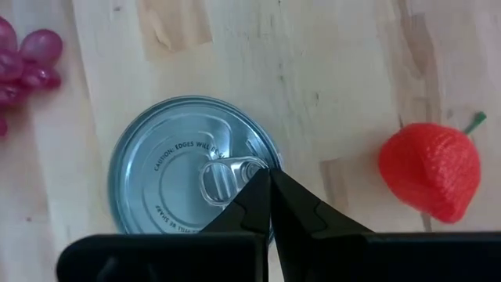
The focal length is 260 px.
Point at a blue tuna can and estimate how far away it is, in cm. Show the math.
Position in the image: (195, 165)
Endpoints: (114, 217), (243, 114)
Apparent span = sqrt((243 - 114)^2 + (217 - 114)^2) = 165 px
Actual span ≈ 8.0 cm
Distance from the camera = focal length * actual span / apparent span = 260 * 8.0 / 165 = 12.6 cm
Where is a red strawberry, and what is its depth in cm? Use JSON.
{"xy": [430, 172], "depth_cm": 9.5}
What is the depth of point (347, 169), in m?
0.134
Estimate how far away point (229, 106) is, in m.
0.117
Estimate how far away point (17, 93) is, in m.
0.149
